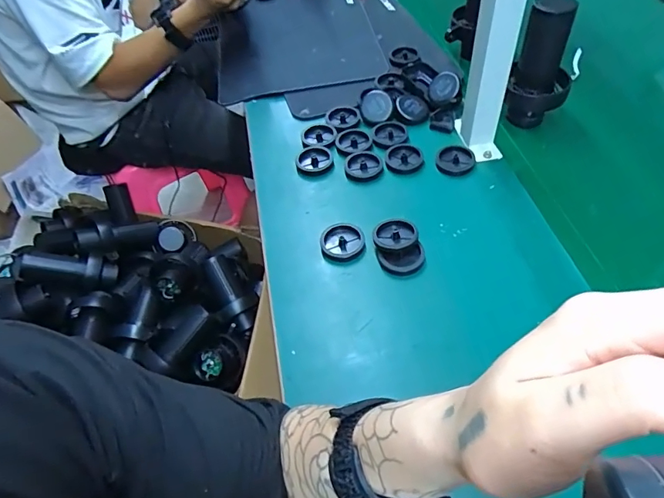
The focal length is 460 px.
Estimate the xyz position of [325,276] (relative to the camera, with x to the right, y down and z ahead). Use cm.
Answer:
(-0.8, 3.2, 54.0)

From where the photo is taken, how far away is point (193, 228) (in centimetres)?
110.7

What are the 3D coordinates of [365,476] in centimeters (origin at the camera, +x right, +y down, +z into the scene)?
(1.8, 12.3, 24.7)

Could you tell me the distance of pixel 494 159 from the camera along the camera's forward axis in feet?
2.077

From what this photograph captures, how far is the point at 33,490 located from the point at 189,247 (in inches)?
32.12

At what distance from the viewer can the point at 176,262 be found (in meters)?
0.902

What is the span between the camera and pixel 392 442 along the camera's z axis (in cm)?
21.9

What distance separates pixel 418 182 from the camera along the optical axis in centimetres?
61.8

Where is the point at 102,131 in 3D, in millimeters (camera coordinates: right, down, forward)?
(-500, -257, 1021)

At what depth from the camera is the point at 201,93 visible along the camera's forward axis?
117.0 centimetres

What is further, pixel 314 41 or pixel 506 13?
pixel 314 41

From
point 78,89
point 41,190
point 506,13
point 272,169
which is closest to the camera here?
point 506,13

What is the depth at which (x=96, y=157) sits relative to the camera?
109.3cm

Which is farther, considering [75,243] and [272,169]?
[75,243]

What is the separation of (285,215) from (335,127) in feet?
0.595

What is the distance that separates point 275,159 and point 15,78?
0.639 meters

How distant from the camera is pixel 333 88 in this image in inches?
30.70

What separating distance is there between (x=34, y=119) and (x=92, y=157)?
1109 millimetres

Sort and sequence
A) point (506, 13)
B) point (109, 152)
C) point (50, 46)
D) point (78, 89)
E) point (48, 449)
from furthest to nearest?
point (109, 152) > point (78, 89) > point (50, 46) > point (506, 13) > point (48, 449)

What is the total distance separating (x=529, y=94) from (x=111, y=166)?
0.936 meters

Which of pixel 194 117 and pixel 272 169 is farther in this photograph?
pixel 194 117

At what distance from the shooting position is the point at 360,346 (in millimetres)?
482

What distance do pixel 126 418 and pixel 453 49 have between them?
0.812m
